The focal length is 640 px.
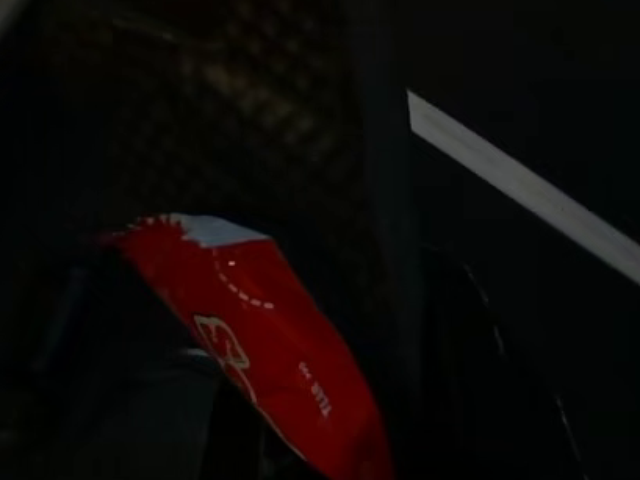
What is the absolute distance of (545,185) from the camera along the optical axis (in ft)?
2.061

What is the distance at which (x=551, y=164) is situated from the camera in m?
0.629

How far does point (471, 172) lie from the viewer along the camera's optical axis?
62.6cm

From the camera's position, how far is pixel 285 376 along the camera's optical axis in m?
0.066

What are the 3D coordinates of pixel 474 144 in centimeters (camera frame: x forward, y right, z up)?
(62.6, 15.7, 9.8)

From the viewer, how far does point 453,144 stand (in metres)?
0.625

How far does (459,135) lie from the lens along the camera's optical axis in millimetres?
625

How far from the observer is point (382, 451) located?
6.4cm

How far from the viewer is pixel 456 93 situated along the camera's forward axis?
2.047 ft

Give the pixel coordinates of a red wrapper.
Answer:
(265, 352)
